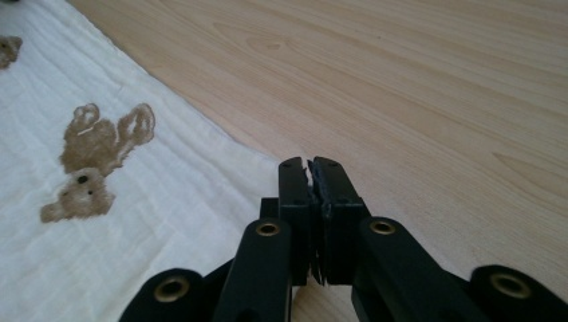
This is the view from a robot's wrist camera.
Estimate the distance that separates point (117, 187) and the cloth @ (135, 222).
0.026 meters
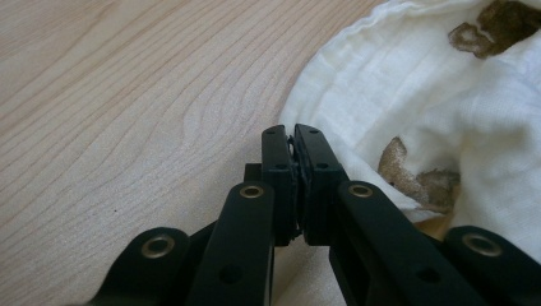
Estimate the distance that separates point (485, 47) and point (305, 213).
0.123 meters
